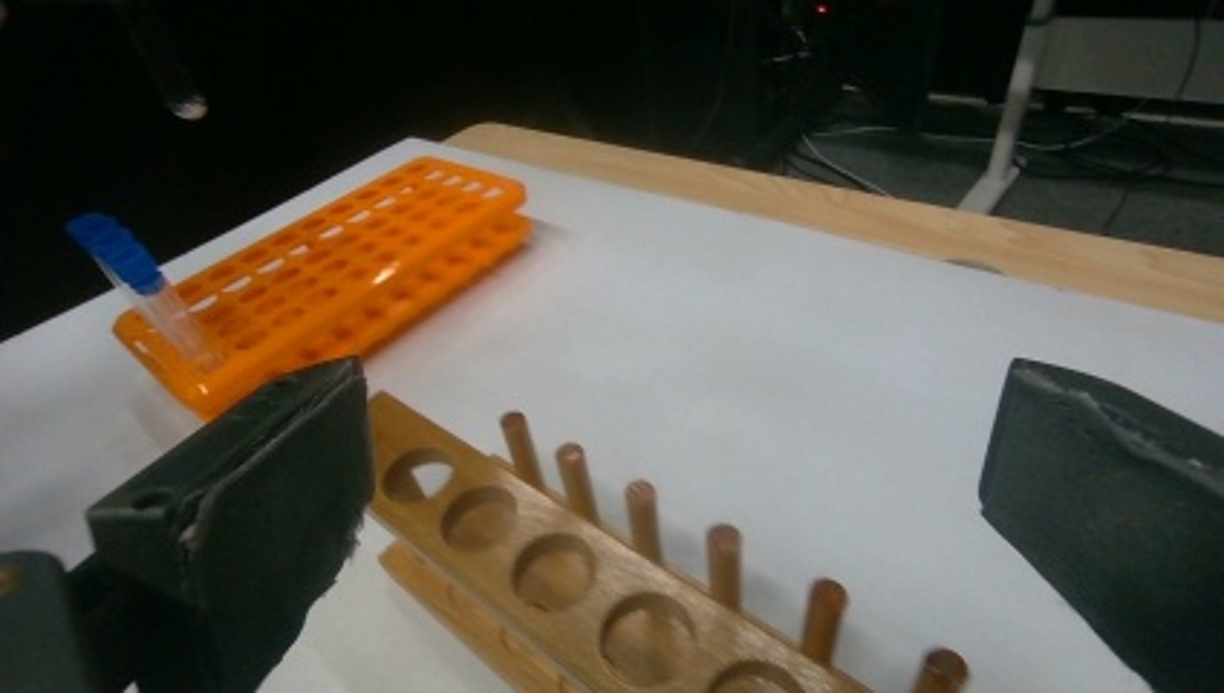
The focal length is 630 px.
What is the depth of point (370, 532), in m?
0.288
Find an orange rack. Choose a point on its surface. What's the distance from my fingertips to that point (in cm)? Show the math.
Where the fingertips would meet: pixel (660, 382), depth ≈ 11.2 cm
Orange rack: pixel (298, 304), depth ≈ 35.7 cm
Forward = object depth - fingertip depth = 35.7 - 11.2 = 24.5 cm
Right of the fingertips ≈ -18.7 cm
Down from the fingertips ≈ -3.0 cm
Distance = √(forward² + right² + down²) = √(24.5² + (-18.7)² + (-3.0)²) = 31.0 cm
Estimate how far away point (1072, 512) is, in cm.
7.1
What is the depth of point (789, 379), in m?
0.323
